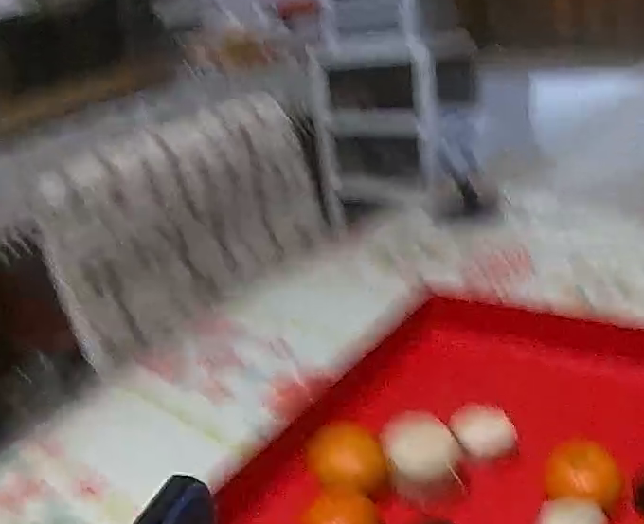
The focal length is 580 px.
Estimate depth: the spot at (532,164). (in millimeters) 781 mm
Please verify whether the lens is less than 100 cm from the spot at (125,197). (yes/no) yes
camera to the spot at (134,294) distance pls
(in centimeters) 65.9 cm
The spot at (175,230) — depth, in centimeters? 70.1 cm
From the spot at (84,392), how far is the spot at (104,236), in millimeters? 259 mm
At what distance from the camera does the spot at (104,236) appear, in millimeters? 633 mm
